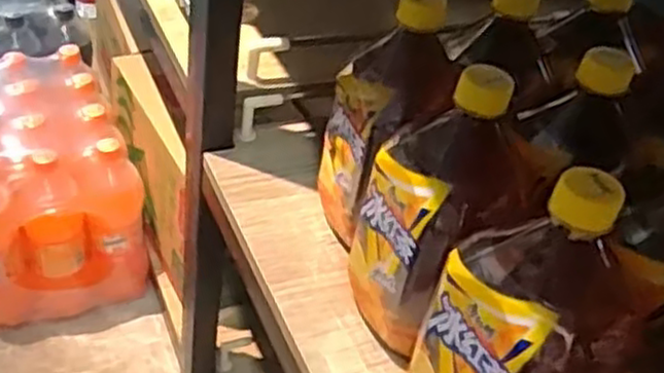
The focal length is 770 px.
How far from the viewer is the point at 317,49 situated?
29.46 inches

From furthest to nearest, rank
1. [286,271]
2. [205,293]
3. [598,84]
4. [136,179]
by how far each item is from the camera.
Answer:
1. [136,179]
2. [205,293]
3. [286,271]
4. [598,84]

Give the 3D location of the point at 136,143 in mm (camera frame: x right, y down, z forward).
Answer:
(-290, -64, 1121)

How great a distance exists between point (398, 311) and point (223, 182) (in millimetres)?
224

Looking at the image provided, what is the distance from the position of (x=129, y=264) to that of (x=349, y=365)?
589 mm

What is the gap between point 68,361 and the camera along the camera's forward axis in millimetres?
994

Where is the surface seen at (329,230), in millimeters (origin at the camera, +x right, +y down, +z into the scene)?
(-3, 36, 638)

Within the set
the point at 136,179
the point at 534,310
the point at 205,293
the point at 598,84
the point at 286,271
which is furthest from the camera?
the point at 136,179

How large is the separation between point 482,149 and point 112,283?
2.372 feet

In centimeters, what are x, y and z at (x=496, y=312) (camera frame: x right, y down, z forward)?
(8.3, 6.4, 40.7)

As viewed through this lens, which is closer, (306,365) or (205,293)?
(306,365)

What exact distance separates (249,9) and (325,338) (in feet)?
1.43

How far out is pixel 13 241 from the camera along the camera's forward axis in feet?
3.19

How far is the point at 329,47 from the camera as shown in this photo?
0.75 meters

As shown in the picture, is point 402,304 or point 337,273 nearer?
point 402,304

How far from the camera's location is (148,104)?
1.09 metres

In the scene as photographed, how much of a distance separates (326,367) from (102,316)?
637mm

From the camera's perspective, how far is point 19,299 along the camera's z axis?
1.00 m

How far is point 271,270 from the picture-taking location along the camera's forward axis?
1.935 feet

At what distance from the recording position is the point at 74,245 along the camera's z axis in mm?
982

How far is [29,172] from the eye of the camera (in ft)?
3.05

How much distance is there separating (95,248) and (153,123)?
198 mm

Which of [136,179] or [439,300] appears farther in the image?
[136,179]
